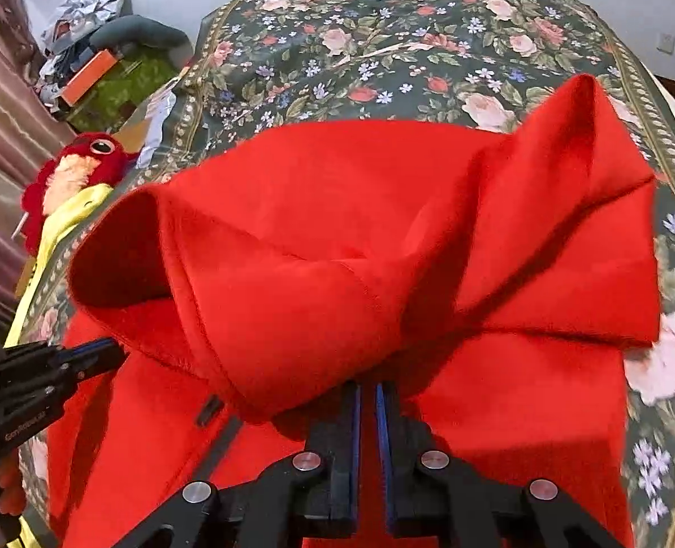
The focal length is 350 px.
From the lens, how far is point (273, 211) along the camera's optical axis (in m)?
0.220

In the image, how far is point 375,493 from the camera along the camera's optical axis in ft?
0.374

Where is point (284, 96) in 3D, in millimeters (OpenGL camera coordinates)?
(-67, 214, -379)

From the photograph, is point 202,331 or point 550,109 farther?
point 550,109

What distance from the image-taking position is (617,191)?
151 mm

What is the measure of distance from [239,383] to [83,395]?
0.766 ft

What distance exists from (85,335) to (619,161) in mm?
453

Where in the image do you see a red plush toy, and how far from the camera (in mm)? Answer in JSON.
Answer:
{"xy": [81, 162], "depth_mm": 535}

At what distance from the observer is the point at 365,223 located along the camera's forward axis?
0.196 meters

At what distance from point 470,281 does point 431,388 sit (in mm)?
50

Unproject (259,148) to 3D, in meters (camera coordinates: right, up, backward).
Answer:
(-0.061, 0.098, -0.252)

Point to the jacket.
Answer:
[373, 249]

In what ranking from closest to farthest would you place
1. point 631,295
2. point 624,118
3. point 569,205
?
point 631,295 → point 569,205 → point 624,118

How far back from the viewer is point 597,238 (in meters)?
0.147

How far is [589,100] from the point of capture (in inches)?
5.69

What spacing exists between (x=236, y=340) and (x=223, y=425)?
90mm

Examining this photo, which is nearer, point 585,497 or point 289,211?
point 585,497

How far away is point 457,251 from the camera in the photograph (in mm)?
148

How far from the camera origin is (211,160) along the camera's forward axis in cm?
29.7
